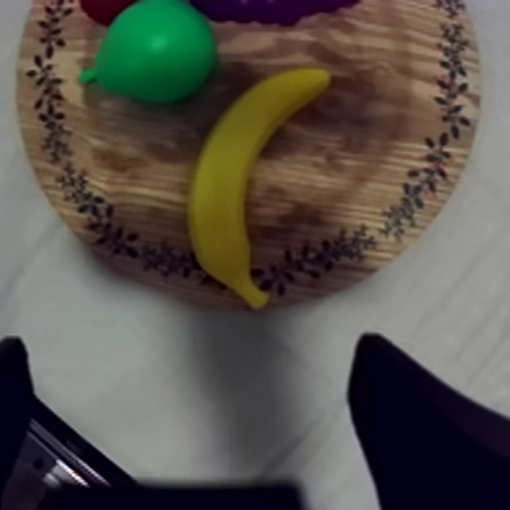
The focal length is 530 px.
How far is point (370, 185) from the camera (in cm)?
31.4
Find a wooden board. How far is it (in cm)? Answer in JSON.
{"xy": [362, 162], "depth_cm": 31.6}
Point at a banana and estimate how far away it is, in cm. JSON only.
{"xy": [289, 88], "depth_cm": 28.9}
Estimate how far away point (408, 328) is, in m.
0.33
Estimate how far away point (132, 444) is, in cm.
35.9
